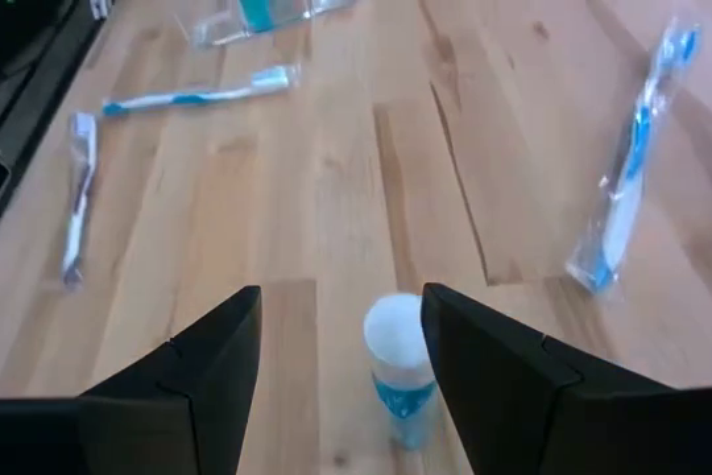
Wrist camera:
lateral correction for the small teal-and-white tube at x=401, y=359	right
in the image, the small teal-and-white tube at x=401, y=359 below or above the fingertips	below
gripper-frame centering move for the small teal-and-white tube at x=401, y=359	right: 17 mm, down: 25 mm
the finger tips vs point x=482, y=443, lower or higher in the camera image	higher
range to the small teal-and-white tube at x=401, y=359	129 mm
